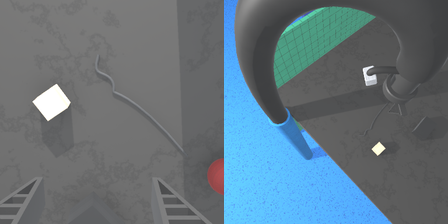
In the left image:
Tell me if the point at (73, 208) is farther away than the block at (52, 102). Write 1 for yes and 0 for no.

1

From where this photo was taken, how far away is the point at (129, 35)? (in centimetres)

About 38.1 centimetres

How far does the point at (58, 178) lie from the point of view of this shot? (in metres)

About 0.441 metres

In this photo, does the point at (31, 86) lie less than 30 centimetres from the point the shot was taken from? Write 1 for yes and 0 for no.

0

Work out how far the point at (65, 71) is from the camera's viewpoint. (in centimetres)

About 39.4 centimetres

